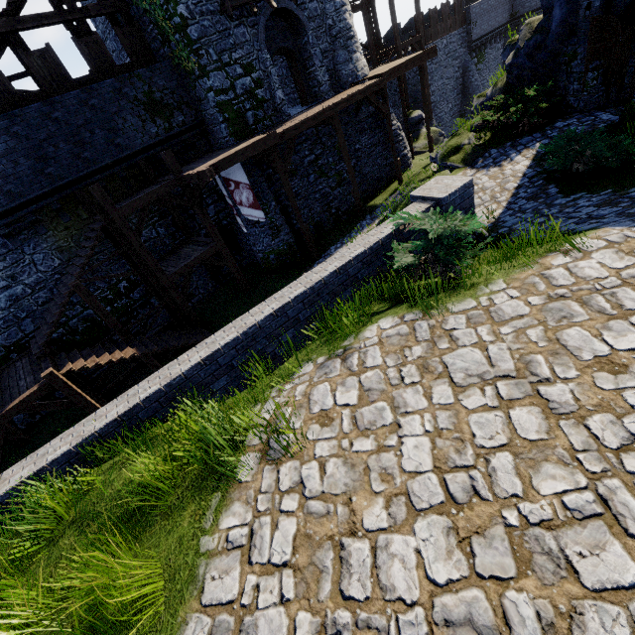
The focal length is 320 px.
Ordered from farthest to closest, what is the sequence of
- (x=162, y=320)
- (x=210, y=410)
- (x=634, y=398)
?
(x=162, y=320) > (x=210, y=410) > (x=634, y=398)

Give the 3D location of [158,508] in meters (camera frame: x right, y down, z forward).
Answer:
(-1.73, 2.07, 3.45)

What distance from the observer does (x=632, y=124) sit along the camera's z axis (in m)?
8.98

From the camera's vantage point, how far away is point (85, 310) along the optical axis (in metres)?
14.8

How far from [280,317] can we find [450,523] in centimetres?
418

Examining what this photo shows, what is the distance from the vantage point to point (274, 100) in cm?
1605

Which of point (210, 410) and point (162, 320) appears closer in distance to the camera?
point (210, 410)

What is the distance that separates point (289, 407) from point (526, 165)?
11706 mm

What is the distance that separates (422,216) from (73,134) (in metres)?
15.0

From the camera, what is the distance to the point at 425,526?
97.3 inches

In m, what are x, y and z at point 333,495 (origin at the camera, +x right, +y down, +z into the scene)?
(0.15, 1.62, 2.88)

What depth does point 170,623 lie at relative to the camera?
8.46ft

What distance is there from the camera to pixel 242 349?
18.9 ft

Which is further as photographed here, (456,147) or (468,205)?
(456,147)

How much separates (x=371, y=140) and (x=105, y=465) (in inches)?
833

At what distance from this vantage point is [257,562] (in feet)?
8.84

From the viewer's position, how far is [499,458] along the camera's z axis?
2645mm

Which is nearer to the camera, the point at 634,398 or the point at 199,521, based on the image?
the point at 634,398

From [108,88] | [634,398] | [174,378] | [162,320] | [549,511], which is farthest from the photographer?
[162,320]

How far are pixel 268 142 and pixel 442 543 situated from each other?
14474 millimetres

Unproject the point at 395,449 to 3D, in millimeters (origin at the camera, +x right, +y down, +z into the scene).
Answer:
(739, 1256, 3012)

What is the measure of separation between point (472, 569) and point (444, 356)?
197cm

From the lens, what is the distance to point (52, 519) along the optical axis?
3785 millimetres
